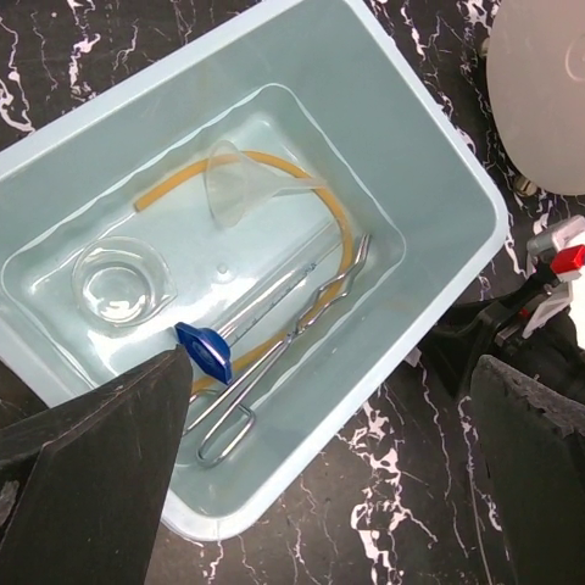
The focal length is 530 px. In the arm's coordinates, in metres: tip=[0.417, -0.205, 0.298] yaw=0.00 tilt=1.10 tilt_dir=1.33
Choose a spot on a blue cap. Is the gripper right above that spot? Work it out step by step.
Blue cap: at (206, 346)
Going straight down, the gripper lands at: (170, 376)
Error right in the image: about 0.017 m
Error up in the image: about 0.020 m
Image right, in the arm's axes = (cos(yaw), sin(yaw)) = (cos(0.00), sin(0.00)) = (1.000, 0.000)
Image up, in the arm's axes = (-sin(yaw), cos(yaw)) = (0.000, 1.000)
Move = error right * image right + error up * image up = 0.017 * (1.000, 0.000) + 0.020 * (0.000, 1.000) = (0.017, 0.020) m
Goal = tip + move = (0.417, -0.205) + (0.017, 0.020) = (0.434, -0.185) m
Distance to move = sqrt(0.017^2 + 0.020^2) = 0.026 m
Lined up (within 0.02 m)? 0.026 >= 0.02, so no
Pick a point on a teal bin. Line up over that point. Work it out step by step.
Teal bin: at (293, 84)
Going straight down, the gripper lands at: (170, 376)
Error right in the image: about 0.072 m
Error up in the image: about 0.226 m
Image right, in the arm's axes = (cos(yaw), sin(yaw)) = (cos(0.00), sin(0.00)) = (1.000, 0.000)
Image up, in the arm's axes = (-sin(yaw), cos(yaw)) = (0.000, 1.000)
Move = error right * image right + error up * image up = 0.072 * (1.000, 0.000) + 0.226 * (0.000, 1.000) = (0.072, 0.226) m
Goal = tip + move = (0.417, -0.205) + (0.072, 0.226) = (0.489, 0.021) m
Distance to move = sqrt(0.072^2 + 0.226^2) = 0.237 m
Already lined up (within 0.02 m)? 0.237 >= 0.02, so no
